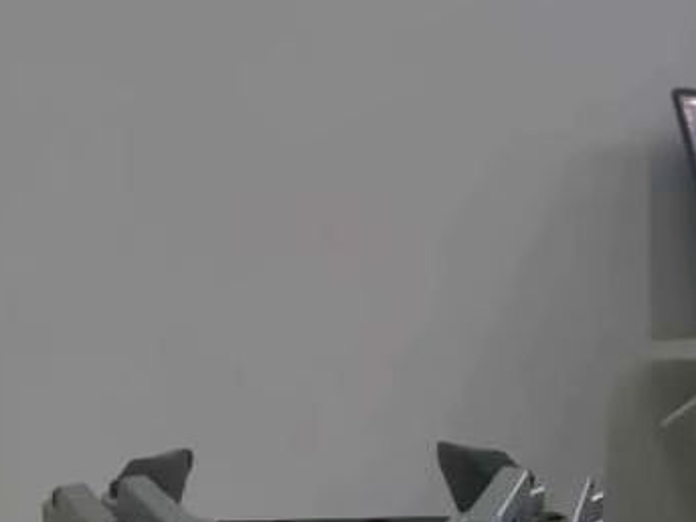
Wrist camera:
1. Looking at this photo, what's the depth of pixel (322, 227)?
roughly 62.9 centimeters
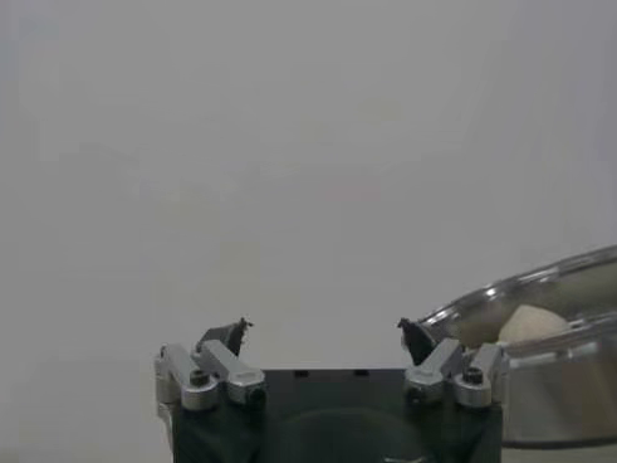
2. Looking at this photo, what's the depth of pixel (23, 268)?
roughly 67.2 centimeters
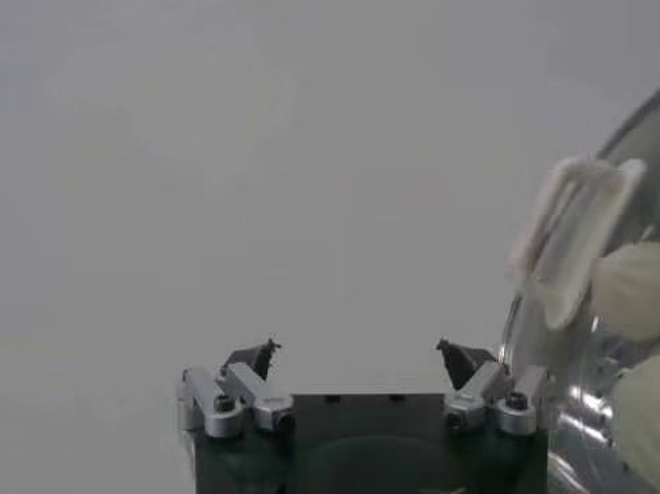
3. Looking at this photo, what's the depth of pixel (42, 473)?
roughly 57.1 centimeters
